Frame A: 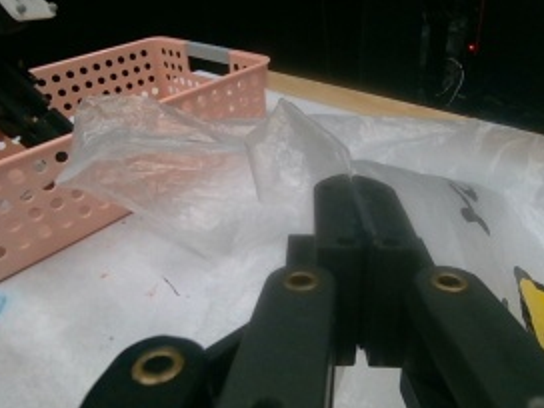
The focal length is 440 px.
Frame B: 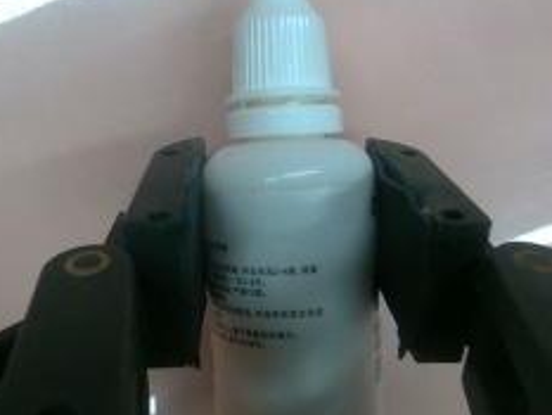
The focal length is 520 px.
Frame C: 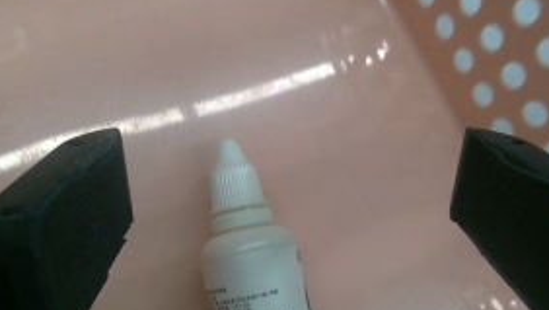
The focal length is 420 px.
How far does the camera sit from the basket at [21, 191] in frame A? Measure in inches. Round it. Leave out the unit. 12
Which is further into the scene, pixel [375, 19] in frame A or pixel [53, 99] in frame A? pixel [375, 19] in frame A
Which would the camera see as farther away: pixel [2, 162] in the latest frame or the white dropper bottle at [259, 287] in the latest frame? pixel [2, 162] in the latest frame
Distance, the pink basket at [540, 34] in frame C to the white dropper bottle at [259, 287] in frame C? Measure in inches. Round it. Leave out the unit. 5
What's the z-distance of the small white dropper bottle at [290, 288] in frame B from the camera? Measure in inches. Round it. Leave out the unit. 3
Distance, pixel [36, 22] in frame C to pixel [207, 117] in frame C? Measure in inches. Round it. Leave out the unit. 3
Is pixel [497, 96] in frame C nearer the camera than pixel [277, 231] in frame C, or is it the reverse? pixel [277, 231] in frame C
